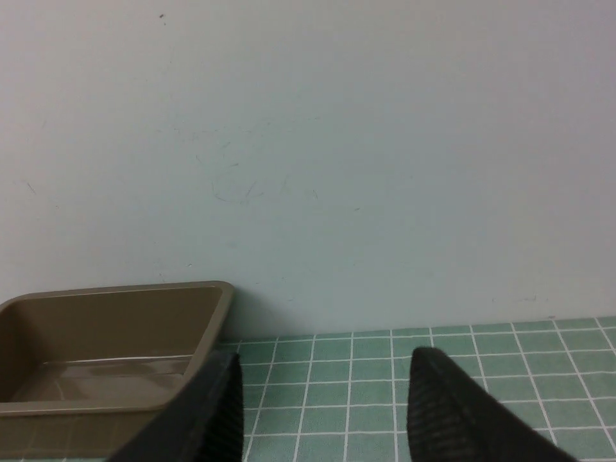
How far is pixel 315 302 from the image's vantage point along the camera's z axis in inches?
28.73

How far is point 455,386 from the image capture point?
3.79 inches

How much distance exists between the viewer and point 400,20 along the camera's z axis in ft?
1.91

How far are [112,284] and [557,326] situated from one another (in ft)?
1.80

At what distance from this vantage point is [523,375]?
620mm

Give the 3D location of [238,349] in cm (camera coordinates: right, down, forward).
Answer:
(-8.9, 15.1, 74.0)

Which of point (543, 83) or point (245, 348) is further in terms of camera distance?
point (245, 348)

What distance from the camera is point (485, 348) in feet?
2.21

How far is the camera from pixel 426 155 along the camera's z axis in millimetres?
638

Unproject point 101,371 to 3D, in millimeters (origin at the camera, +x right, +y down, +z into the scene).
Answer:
(-259, 176, 725)

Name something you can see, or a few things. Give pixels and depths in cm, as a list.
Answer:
- box [74, 405]: 53.3 cm

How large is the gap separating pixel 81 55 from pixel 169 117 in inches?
4.35

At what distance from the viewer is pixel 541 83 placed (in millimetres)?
595

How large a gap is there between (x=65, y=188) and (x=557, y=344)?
1.968ft

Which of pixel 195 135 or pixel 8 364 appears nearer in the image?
pixel 195 135

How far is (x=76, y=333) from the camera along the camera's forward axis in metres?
0.74

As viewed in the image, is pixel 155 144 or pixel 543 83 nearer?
pixel 543 83

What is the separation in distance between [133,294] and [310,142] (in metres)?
0.29
